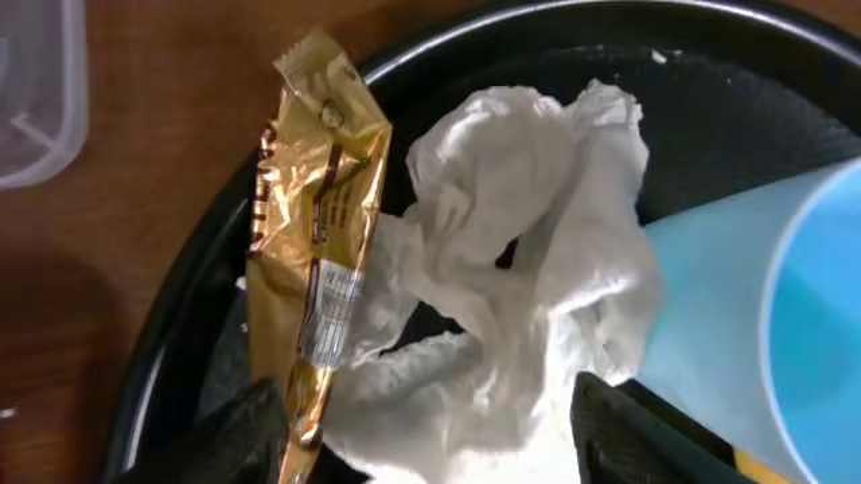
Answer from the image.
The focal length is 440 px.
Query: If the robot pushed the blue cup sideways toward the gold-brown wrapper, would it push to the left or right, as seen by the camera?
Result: left
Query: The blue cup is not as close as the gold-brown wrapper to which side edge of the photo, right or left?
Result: left
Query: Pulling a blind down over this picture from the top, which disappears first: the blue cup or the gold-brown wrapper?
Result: the gold-brown wrapper
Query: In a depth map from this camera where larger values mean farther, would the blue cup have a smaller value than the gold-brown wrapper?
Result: yes
